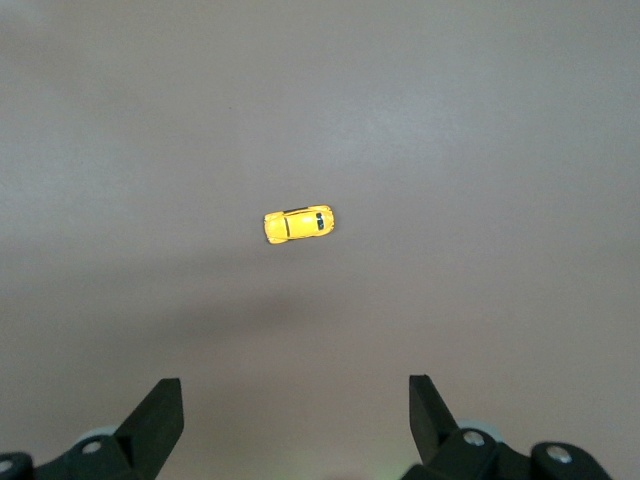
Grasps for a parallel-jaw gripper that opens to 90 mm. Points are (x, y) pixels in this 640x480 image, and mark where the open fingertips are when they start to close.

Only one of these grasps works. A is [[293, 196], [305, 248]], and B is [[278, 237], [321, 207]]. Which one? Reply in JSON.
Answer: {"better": "A", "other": "too_narrow"}

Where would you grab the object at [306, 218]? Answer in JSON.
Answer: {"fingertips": [[296, 202], [303, 242]]}

